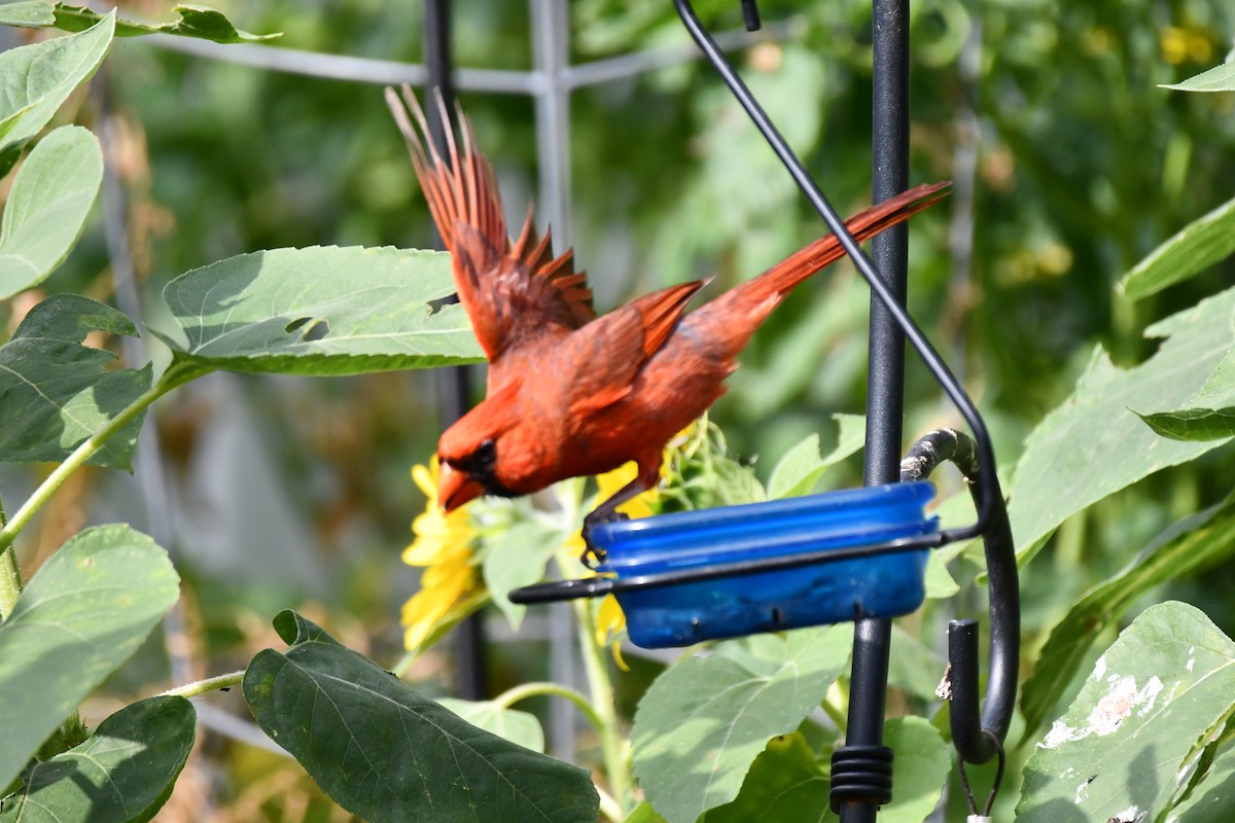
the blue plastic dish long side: 11 cm
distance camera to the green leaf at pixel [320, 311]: 83 cm
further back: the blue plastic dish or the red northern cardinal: the red northern cardinal
